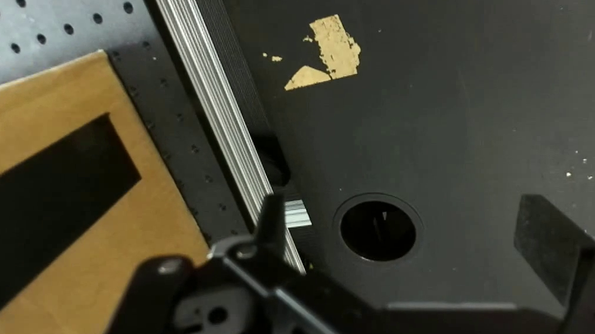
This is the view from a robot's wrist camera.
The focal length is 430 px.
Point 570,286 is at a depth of 4.8 inches.
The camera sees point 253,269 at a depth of 4.2 inches.
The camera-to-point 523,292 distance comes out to 16.4 inches.
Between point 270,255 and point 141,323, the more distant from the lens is point 270,255.
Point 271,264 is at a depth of 4.3 inches.
